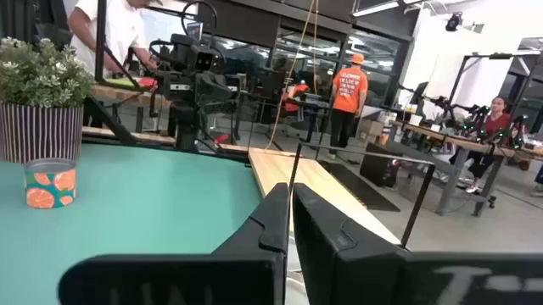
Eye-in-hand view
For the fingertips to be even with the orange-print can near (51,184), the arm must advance 24.4 centimetres.
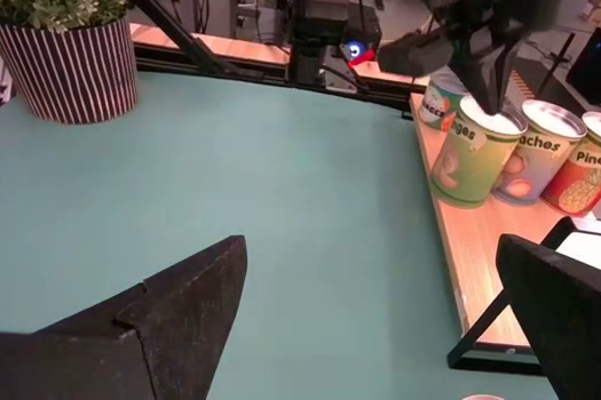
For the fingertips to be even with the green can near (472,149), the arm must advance 26.4 centimetres.
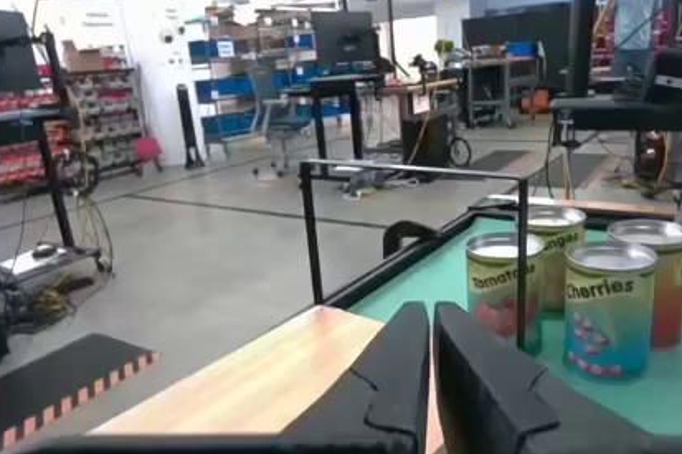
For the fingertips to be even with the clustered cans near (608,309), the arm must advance 25.5 centimetres.
